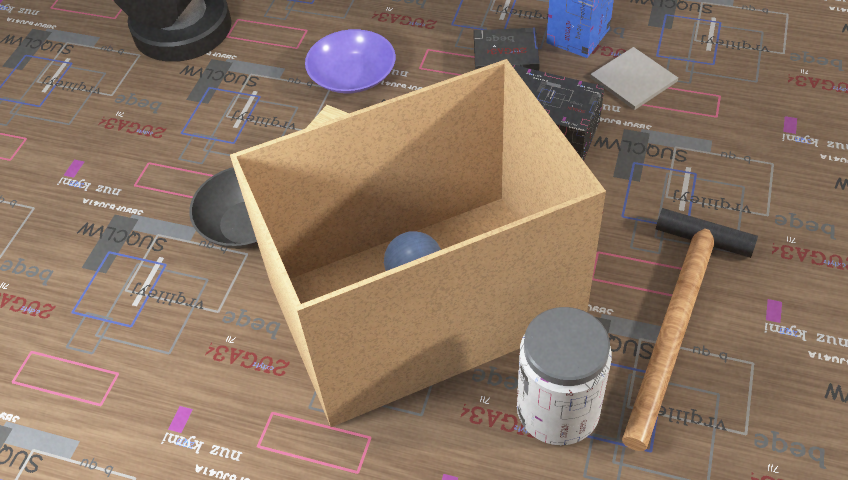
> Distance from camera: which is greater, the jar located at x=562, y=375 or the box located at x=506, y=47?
the box
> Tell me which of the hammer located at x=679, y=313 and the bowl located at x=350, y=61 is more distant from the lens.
the bowl
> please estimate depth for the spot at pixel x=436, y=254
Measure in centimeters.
82.9 cm
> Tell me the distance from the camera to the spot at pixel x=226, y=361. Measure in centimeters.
103.0 cm
